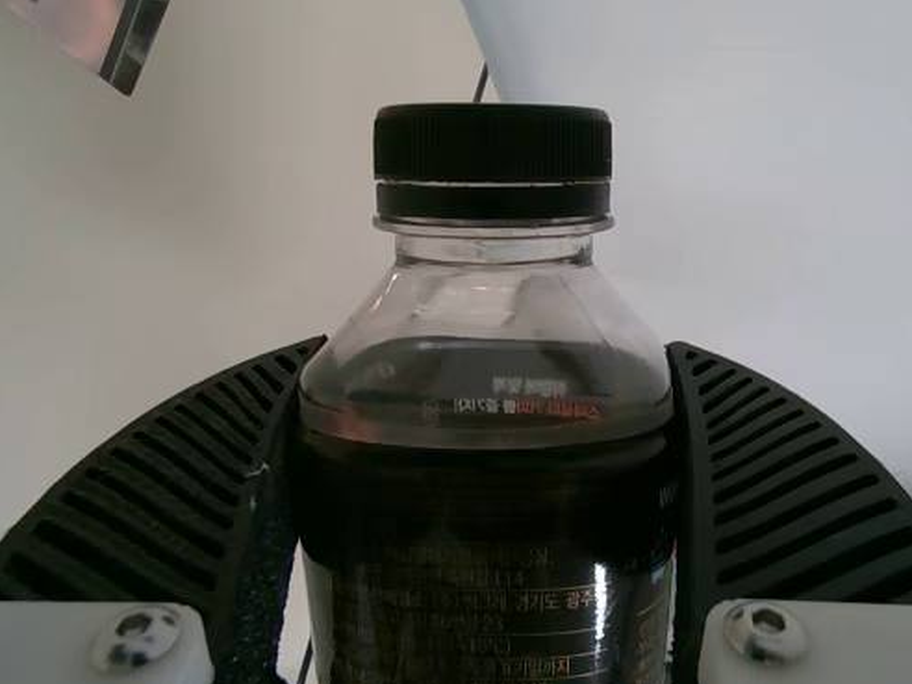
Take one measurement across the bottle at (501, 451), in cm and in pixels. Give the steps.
True size ≈ 5.2 cm
Opposite edges: (293, 451), (666, 451)
Apparent size = 666 − 293 = 373 px
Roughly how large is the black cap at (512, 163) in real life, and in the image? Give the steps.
True size ≈ 3.5 cm
Opposite edges: (375, 163), (610, 163)
Apparent size = 610 − 375 = 235 px
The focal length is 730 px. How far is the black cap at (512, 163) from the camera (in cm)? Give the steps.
Depth = focal length × true size / apparent size = 730 × 3.5 / 235 = 10.9 cm
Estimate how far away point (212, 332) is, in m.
0.385
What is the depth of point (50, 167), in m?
0.272
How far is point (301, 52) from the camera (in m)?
0.394
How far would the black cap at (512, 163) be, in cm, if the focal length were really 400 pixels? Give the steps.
Depth = focal length × true size / apparent size = 400 × 3.5 / 235 = 6.0 cm
